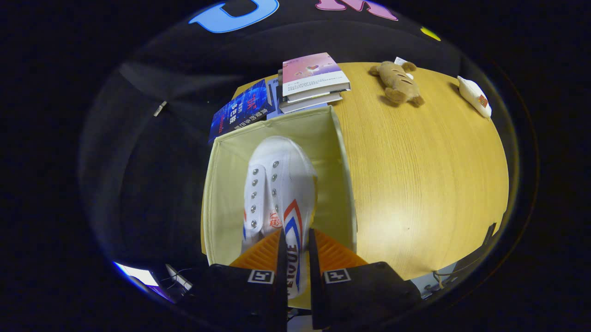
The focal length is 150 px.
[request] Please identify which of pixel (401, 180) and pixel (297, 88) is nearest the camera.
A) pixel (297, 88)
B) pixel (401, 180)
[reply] B
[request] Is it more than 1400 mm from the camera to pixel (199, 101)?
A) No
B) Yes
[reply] A
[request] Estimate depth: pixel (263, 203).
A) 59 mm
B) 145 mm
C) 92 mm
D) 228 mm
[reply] B
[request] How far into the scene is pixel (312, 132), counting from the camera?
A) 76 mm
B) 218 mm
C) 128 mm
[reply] B
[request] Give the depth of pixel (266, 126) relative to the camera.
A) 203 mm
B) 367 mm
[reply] A
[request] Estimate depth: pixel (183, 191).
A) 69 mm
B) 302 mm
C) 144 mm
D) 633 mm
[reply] D
